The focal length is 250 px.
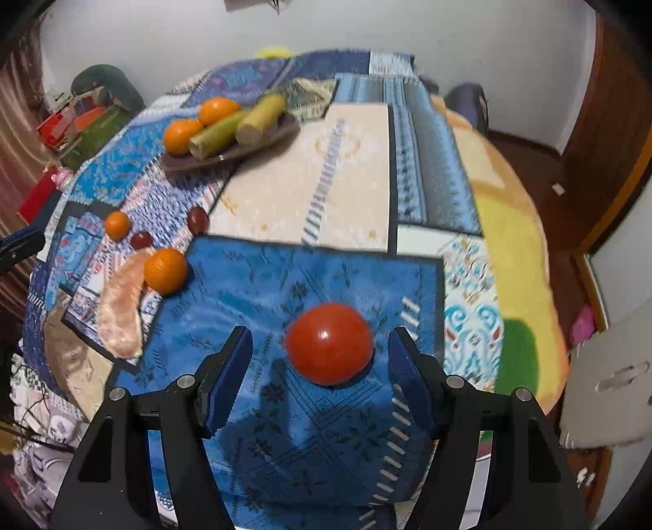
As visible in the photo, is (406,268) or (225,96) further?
(225,96)

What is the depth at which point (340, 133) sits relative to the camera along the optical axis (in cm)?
27.8

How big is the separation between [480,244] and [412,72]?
44.7 cm

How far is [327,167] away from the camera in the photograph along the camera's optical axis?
248mm

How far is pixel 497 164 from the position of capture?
264mm

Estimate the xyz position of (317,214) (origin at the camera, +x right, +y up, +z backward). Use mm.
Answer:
(-1, 48, -215)

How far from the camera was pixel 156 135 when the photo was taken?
362mm

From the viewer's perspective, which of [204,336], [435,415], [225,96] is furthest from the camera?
[225,96]

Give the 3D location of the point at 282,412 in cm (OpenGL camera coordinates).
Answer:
(-2.2, -8.6, -13.4)

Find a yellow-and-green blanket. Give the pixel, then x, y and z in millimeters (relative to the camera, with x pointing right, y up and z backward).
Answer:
[518,253], at (191, 16, -186)

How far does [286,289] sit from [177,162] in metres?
0.252

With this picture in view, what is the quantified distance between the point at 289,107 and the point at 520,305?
16.44 inches

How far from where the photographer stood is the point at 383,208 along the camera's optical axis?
0.211 meters

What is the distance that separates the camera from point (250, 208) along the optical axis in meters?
0.224

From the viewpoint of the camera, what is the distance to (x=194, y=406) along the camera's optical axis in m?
0.062

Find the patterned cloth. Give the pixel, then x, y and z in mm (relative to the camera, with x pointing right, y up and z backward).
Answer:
(318, 285), at (0, -11, -180)

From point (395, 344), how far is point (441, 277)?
0.094 meters

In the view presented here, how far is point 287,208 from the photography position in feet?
0.729

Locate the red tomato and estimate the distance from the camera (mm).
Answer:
(329, 343), 124 mm

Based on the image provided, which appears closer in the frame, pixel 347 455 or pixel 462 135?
pixel 347 455
